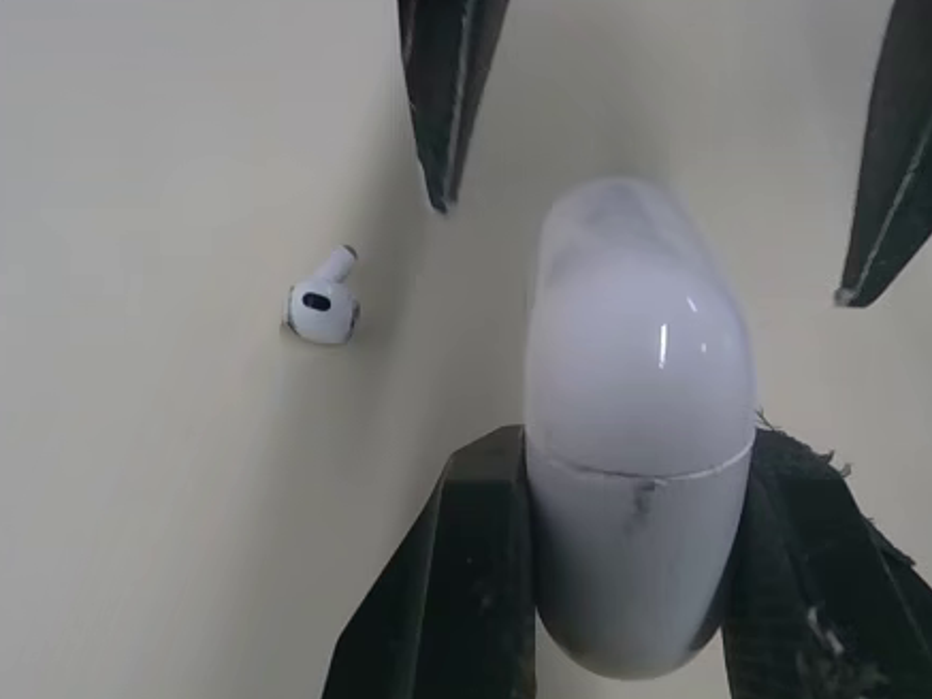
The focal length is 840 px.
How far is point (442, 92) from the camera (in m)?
0.095
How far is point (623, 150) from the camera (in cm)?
24.4
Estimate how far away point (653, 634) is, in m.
0.073
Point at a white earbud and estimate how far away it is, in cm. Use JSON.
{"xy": [323, 307], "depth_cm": 19.4}
